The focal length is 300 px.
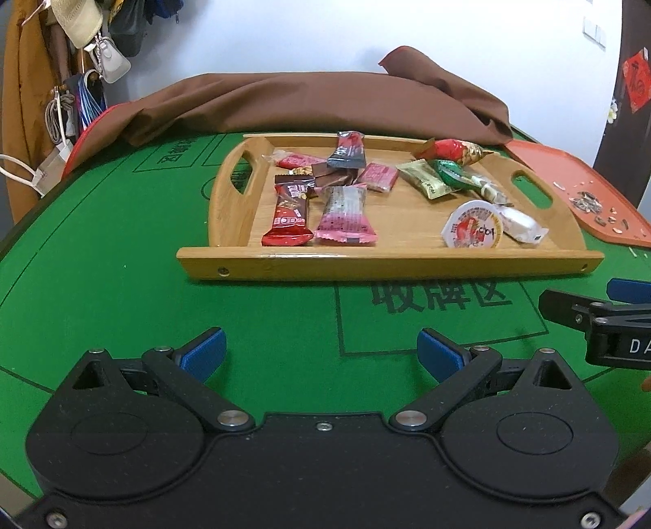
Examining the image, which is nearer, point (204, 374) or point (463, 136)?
point (204, 374)

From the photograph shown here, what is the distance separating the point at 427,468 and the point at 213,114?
0.525m

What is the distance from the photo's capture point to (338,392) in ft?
0.495

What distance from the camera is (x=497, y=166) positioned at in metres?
0.365

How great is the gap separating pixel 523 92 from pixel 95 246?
134.7 cm

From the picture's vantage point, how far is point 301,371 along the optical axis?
16.0 cm

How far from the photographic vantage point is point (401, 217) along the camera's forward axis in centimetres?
26.5

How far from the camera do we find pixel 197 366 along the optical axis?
11.1 centimetres

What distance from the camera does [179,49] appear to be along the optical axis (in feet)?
2.545

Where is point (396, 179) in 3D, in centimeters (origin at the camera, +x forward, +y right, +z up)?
(31.7, 7.8, 8.5)

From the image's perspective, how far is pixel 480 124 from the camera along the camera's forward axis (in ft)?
1.631

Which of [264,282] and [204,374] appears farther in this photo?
[264,282]

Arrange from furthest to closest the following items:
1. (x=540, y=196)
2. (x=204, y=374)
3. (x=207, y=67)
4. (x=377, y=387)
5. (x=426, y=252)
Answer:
(x=207, y=67) > (x=540, y=196) > (x=426, y=252) > (x=377, y=387) > (x=204, y=374)

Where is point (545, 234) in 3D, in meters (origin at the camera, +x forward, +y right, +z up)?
(0.234, 0.212, 0.021)

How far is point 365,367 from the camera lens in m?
0.164

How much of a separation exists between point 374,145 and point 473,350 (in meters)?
0.348

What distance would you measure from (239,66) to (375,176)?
33.14 inches

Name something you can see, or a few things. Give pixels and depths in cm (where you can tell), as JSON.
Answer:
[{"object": "gold packet", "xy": [425, 179], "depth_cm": 30.2}, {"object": "orange tray", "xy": [610, 236]}, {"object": "green packet", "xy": [452, 173], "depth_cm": 30.0}, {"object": "white packet", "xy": [520, 224], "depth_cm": 23.6}, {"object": "wooden tray", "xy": [390, 265], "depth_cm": 20.0}, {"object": "red bar", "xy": [287, 217], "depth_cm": 22.7}]
